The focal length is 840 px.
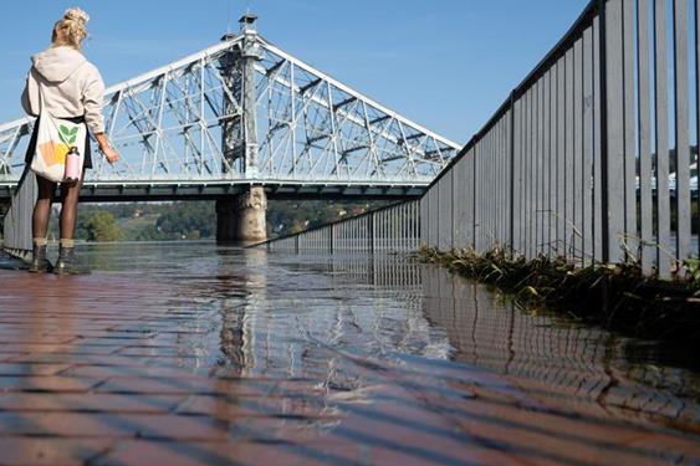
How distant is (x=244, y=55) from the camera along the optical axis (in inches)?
2392

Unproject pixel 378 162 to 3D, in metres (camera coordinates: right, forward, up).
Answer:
(2.16, 63.16, 5.34)

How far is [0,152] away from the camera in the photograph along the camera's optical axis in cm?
5213

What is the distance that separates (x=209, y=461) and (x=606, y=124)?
2.16 m

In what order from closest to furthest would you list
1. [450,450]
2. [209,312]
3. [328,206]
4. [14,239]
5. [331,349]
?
1. [450,450]
2. [331,349]
3. [209,312]
4. [14,239]
5. [328,206]

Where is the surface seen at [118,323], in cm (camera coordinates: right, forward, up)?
(-69, 251, -27)

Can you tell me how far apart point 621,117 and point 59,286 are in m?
2.61

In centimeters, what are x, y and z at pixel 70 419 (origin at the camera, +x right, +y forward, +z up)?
(-42, 127, -28)

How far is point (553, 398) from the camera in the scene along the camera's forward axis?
1.47 m

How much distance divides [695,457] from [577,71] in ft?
8.54

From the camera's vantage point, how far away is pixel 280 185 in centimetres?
5115

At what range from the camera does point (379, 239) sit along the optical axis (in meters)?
12.1

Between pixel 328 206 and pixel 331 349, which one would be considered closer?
pixel 331 349

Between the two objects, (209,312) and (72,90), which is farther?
(72,90)

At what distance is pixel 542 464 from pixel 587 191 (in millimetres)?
2389

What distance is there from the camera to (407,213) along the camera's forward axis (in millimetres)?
11239

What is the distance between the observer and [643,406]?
1384mm

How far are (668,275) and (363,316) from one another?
100cm

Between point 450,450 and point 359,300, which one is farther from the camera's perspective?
point 359,300

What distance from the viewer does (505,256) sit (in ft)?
15.7

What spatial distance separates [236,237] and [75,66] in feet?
150

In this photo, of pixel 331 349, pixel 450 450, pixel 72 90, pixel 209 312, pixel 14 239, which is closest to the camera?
pixel 450 450

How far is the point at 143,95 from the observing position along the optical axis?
60031 millimetres
